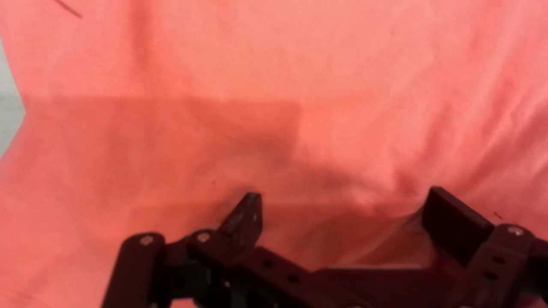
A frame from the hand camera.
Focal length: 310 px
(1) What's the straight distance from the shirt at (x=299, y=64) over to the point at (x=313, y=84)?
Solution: 0.011 meters
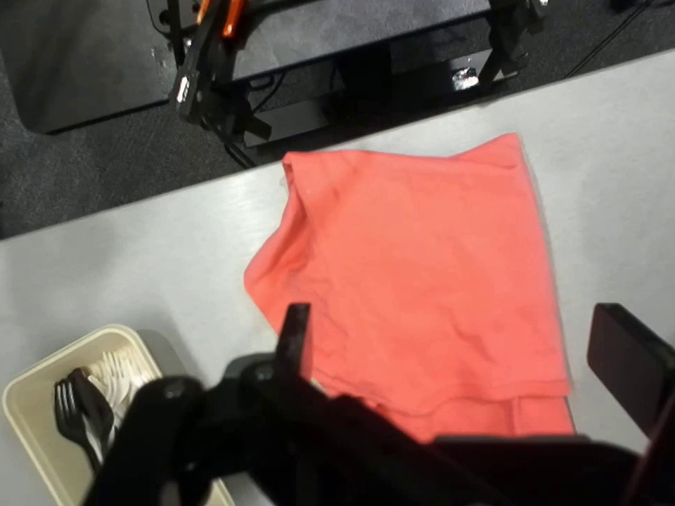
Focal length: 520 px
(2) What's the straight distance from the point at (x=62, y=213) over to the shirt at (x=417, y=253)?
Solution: 1.197 meters
